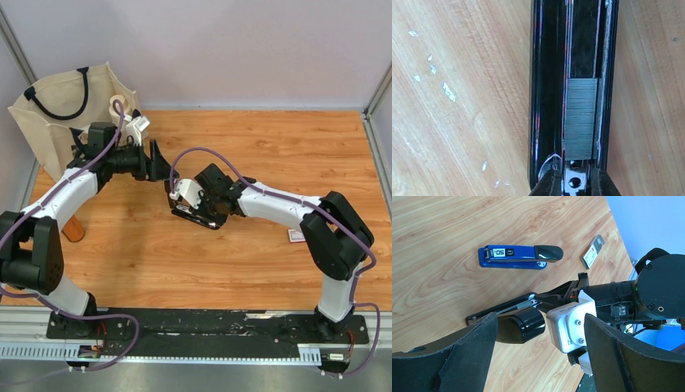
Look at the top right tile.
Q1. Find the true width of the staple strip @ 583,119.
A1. Around 1.2cm

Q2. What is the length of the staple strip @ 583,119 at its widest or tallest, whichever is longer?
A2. Around 3.3cm

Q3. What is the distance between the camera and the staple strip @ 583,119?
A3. Around 14.2cm

